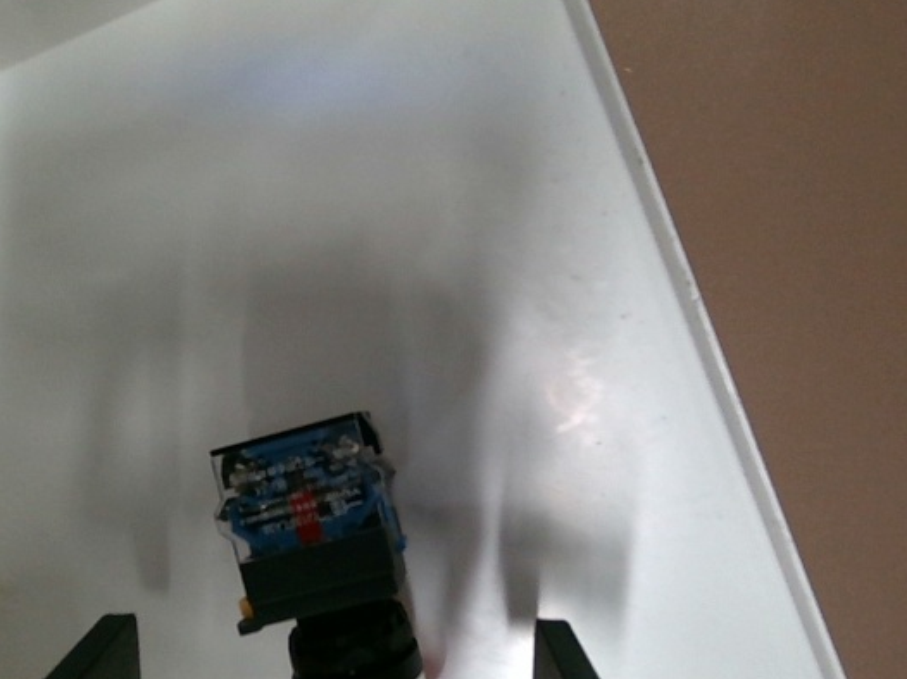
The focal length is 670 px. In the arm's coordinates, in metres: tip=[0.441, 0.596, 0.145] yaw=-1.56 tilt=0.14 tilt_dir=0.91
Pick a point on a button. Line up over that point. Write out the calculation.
Button: pixel (325, 616)
Spot straight below the gripper: (344, 634)
Error right in the picture ≈ -0.001 m
Error up in the picture ≈ 0.012 m
Picture right, in the arm's axes = (cos(yaw), sin(yaw)) = (cos(-1.56), sin(-1.56)) = (0.011, -1.000)
Picture up, in the arm's axes = (-sin(yaw), cos(yaw)) = (1.000, 0.011)
Move = error right × picture right + error up × picture up = -0.001 × (0.011, -1.000) + 0.012 × (1.000, 0.011) = (0.012, 0.001) m
Goal = tip + move = (0.441, 0.596) + (0.012, 0.001) = (0.453, 0.597) m
Length of the move = √(0.012² + 0.001²) = 0.012 m
Lined up before the move (within 0.02 m)? 0.012 < 0.02, so yes
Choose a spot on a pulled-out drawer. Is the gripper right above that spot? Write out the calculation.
Pulled-out drawer: pixel (93, 267)
Spot straight below the gripper: (344, 634)
Error right in the picture ≈ -0.066 m
Error up in the picture ≈ 0.092 m
Picture right, in the arm's axes = (cos(yaw), sin(yaw)) = (cos(-1.56), sin(-1.56)) = (0.011, -1.000)
Picture up, in the arm's axes = (-sin(yaw), cos(yaw)) = (1.000, 0.011)
Move = error right × picture right + error up × picture up = -0.066 × (0.011, -1.000) + 0.092 × (1.000, 0.011) = (0.091, 0.067) m
Goal = tip + move = (0.441, 0.596) + (0.091, 0.067) = (0.532, 0.663) m
Length of the move = √(0.091² + 0.067²) = 0.113 m
Lined up (within 0.02 m)? 0.113 ≥ 0.02, so no
